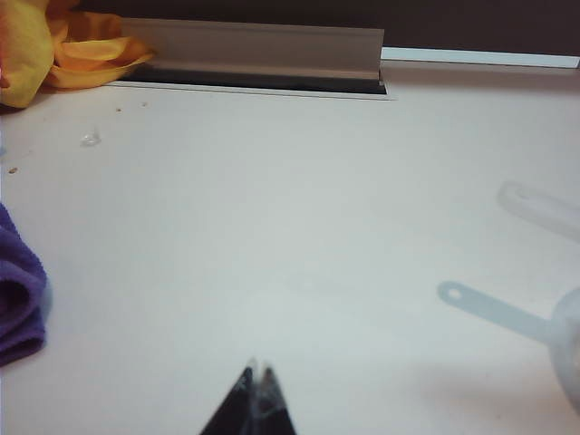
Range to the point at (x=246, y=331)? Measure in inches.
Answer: About 9.5 inches.
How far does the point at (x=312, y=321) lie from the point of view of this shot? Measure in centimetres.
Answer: About 25.0 centimetres.
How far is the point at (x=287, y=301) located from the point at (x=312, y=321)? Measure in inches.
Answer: About 0.8 inches.
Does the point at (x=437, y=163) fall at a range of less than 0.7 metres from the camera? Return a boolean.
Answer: True
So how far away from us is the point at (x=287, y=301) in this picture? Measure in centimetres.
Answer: About 26.1 centimetres.
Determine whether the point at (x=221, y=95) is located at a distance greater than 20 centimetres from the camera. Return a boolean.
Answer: True
